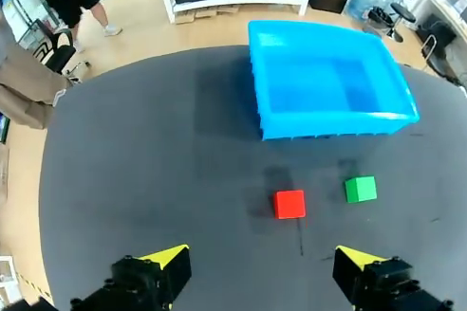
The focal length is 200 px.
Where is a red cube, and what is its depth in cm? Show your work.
Position in the image: (290, 203)
Edge pixels: (274, 205), (305, 203)
Apparent span = √((305 - 274)² + (205 - 203)²) = 31 px
Actual span ≈ 3.4 cm
Distance from the camera = focal length × actual span / apparent span = 200 × 3.4 / 31 = 21.9 cm
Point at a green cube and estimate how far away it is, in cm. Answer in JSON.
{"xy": [360, 190], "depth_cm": 22.2}
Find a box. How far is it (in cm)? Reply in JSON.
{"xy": [332, 122], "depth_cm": 20.7}
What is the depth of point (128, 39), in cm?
112.3
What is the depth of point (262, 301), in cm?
21.3
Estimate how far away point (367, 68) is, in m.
0.29
